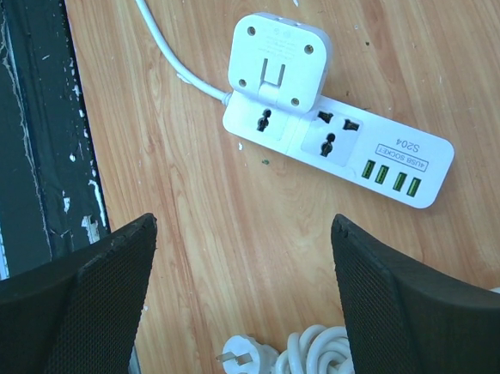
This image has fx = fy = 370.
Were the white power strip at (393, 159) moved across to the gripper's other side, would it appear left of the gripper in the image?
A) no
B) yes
B)
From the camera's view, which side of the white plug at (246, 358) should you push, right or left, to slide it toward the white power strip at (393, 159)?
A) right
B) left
B)
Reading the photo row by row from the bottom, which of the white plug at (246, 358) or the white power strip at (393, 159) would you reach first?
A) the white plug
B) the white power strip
A)
